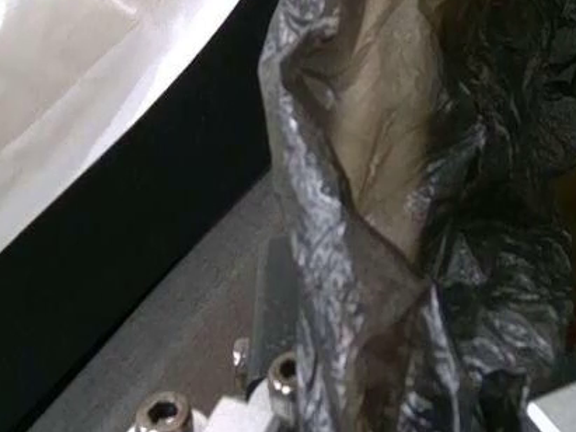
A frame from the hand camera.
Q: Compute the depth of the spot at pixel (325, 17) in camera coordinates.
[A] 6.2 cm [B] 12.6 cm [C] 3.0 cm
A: [B] 12.6 cm
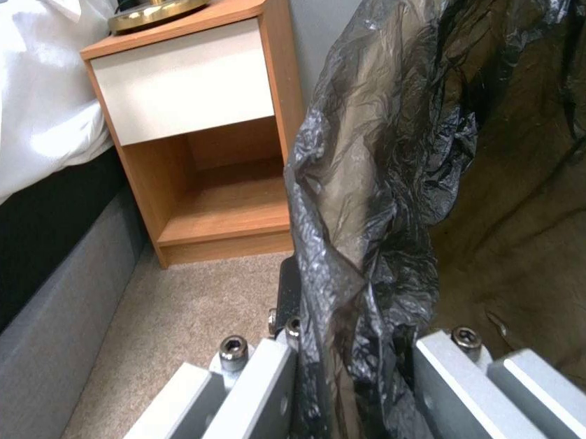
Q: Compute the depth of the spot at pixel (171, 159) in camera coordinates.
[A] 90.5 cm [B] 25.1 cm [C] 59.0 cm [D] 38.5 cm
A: [A] 90.5 cm
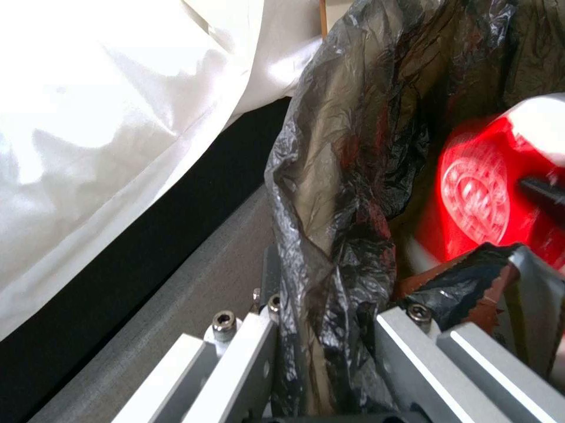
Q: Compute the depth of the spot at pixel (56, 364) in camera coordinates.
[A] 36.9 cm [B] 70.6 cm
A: [A] 36.9 cm
